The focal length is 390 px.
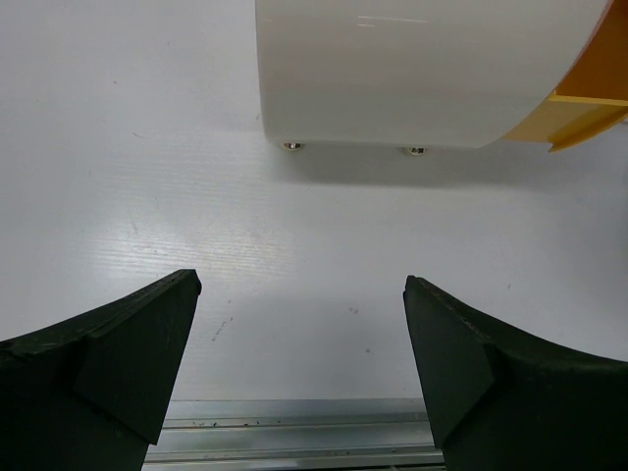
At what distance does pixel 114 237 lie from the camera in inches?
13.96

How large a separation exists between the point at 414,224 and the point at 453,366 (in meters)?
0.30

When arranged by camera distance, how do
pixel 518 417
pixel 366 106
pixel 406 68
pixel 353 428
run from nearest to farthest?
pixel 518 417 < pixel 406 68 < pixel 366 106 < pixel 353 428

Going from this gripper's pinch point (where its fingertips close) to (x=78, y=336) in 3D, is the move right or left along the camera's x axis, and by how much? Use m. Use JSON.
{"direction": "left", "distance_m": 0.043}

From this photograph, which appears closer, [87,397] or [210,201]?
[87,397]

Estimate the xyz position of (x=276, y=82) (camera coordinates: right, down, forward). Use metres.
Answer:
(-0.021, -0.085, 0.209)

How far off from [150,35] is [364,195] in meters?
0.27

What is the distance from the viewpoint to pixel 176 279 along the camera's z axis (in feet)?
0.42

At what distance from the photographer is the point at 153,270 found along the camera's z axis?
355 millimetres

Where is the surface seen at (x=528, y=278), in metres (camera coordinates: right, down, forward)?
(0.223, 0.040, 0.397)

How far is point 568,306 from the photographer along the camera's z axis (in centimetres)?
39.9

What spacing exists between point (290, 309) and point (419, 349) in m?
0.24

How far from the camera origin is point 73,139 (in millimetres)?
360

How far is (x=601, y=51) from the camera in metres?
0.27

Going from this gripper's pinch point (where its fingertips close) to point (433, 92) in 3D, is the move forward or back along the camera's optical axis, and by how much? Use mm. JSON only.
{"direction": "forward", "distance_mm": 67}

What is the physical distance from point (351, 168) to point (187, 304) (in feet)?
0.91

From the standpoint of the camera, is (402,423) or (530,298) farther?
(530,298)

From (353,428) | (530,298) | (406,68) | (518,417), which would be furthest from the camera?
(530,298)

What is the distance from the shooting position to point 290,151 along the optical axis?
15.04 inches

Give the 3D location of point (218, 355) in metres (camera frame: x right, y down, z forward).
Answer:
(-0.088, 0.107, 0.354)

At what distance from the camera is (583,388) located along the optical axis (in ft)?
0.18

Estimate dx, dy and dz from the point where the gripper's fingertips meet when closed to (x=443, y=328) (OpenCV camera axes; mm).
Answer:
(43, 9, -40)

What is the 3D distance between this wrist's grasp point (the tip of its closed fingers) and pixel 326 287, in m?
0.23

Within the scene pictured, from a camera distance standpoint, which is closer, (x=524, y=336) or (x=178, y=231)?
(x=524, y=336)

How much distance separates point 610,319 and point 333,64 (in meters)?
0.41

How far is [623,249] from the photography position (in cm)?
41.3

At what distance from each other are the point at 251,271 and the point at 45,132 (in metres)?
0.23
